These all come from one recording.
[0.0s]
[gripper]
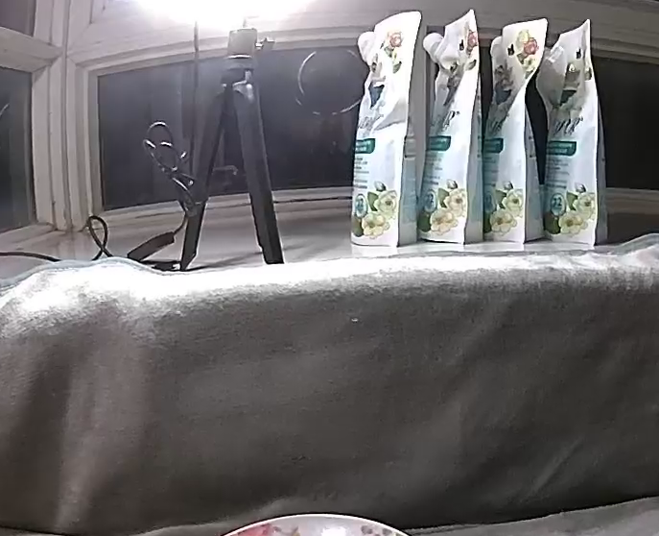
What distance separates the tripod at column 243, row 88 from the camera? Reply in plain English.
Approximately 47.7 centimetres.
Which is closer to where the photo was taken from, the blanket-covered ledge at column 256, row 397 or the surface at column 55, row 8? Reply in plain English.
Should be the blanket-covered ledge at column 256, row 397.
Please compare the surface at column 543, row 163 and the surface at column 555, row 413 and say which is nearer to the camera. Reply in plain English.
The nearer one is the surface at column 555, row 413.
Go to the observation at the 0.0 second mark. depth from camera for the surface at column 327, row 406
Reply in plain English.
The depth is 39.8 centimetres.
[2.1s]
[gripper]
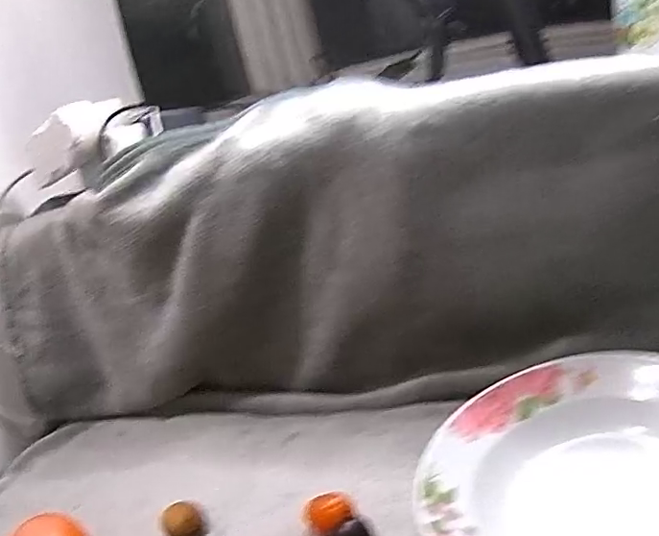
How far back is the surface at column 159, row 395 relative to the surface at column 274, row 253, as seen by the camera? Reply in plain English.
8.1 centimetres, approximately.
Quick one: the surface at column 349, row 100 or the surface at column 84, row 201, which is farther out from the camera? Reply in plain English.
The farther one is the surface at column 84, row 201.
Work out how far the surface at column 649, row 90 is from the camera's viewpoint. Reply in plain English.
I'd say 27.2 centimetres.
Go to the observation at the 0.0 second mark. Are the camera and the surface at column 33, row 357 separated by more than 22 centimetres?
Yes.
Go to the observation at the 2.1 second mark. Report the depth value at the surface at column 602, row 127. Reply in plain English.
Looks like 28.8 centimetres.
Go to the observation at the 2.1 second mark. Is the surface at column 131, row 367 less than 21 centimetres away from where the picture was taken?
No.
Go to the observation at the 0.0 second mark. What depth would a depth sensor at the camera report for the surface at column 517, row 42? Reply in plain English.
Depth: 53.6 centimetres.
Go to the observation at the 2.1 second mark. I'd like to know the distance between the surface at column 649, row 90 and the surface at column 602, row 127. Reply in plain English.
3.3 centimetres
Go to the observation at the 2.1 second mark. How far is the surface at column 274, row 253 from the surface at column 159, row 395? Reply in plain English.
17.5 centimetres or so.
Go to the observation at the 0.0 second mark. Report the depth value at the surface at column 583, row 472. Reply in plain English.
Looks like 39.6 centimetres.
